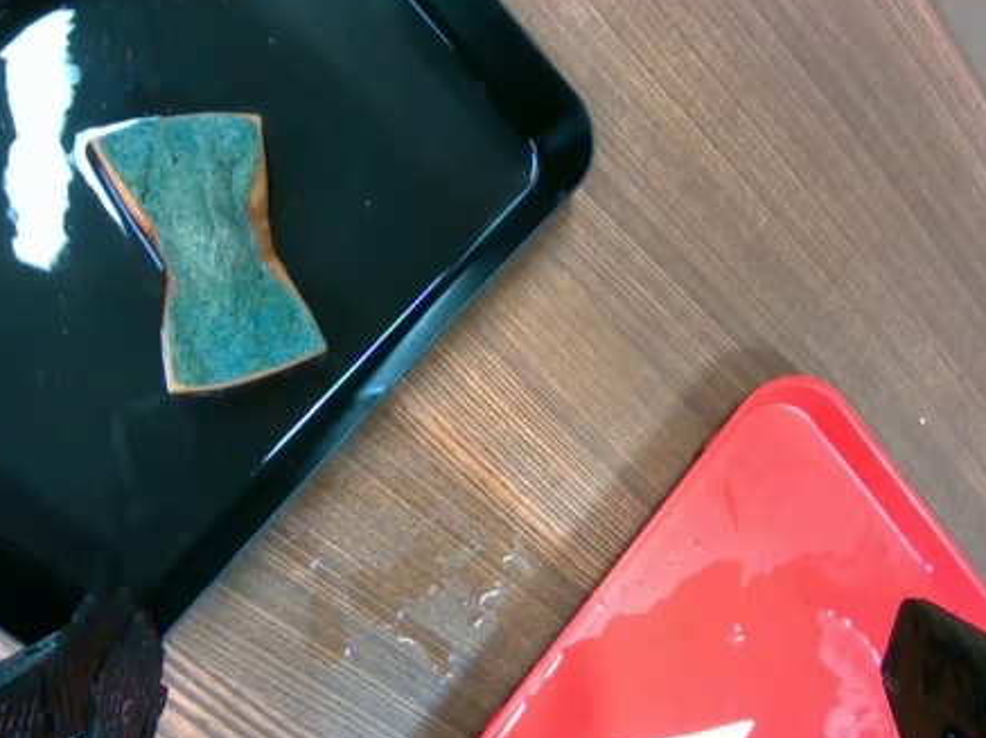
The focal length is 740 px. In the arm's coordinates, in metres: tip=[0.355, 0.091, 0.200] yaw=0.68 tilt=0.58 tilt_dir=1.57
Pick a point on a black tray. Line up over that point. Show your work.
Black tray: pixel (7, 454)
Where the gripper would land: (324, 465)
Error right in the image ≈ -0.104 m
Error up in the image ≈ 0.005 m
Image right, in the arm's axes = (cos(yaw), sin(yaw)) = (cos(0.68), sin(0.68)) = (0.778, 0.629)
Image up, in the arm's axes = (-sin(yaw), cos(yaw)) = (-0.629, 0.778)
Move = error right · image right + error up · image up = -0.104 · (0.778, 0.629) + 0.005 · (-0.629, 0.778) = (-0.084, -0.062) m
New position = tip + move = (0.355, 0.091) + (-0.084, -0.062) = (0.271, 0.029) m
Length of the move = √((-0.084)² + (-0.062)²) = 0.104 m
Lined up before moving (within 0.02 m)? 0.104 ≥ 0.02, so no
